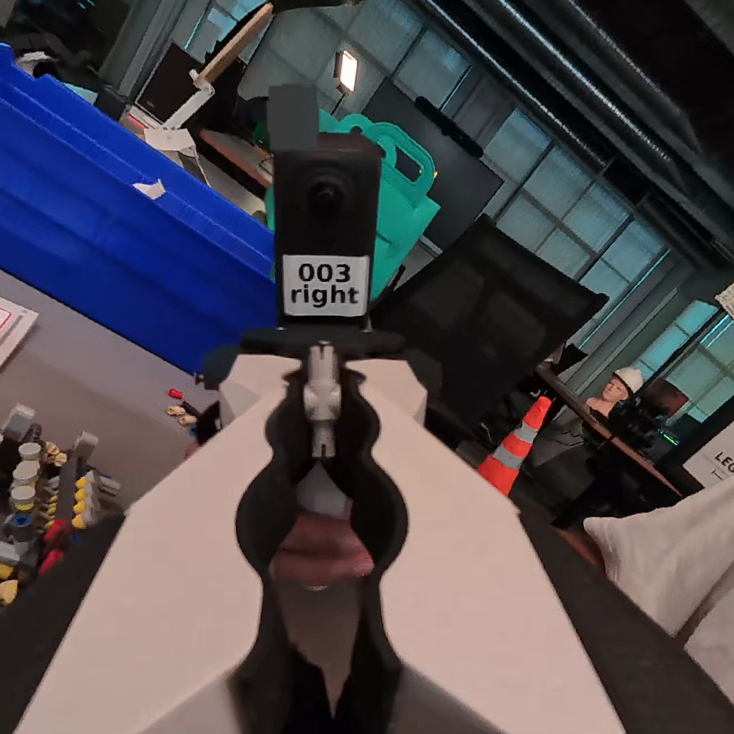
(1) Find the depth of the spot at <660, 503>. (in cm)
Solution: The spot at <660, 503> sits 357.9 centimetres from the camera.
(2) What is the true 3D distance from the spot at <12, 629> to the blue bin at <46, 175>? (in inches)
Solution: The vector from the spot at <12, 629> to the blue bin at <46, 175> has a length of 15.9 inches.
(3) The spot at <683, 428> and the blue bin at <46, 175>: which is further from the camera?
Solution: Of the two, the spot at <683, 428> and the blue bin at <46, 175>, the farther is the spot at <683, 428>.
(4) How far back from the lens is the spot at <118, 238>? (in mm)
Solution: Relative to the camera, the spot at <118, 238> sits at a depth of 428 millimetres.
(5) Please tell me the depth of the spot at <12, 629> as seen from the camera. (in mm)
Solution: The distance from the camera to the spot at <12, 629> is 69 millimetres.
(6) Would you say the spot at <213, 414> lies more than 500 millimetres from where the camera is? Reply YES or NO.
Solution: NO
